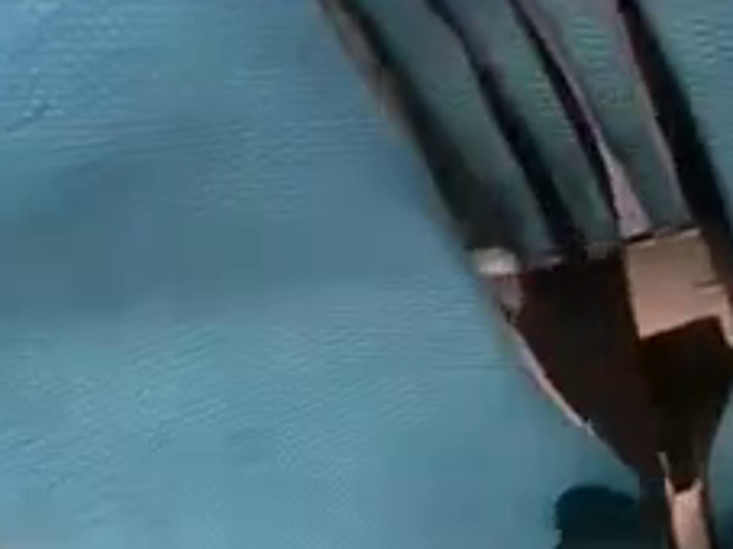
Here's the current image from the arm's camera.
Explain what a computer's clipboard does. It temporarily holds text, images or files that you copy or cut so you can paste them elsewhere.
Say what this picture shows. It shows a close-up of a shiny metal fork on a blue surface.
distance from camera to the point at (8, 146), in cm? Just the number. 9.6
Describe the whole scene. A shiny metal fork lies on a light blue surface with a fine texture, with its tines pointing toward the top of the picture. The metal shows dark and pale tan reflections. A small dark blue patch sits by the fork near the bottom edge, and the left side of the view is just the blue surface.
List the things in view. A metal fork, a blue textured surface and a dark patch near the bottom edge are in view.
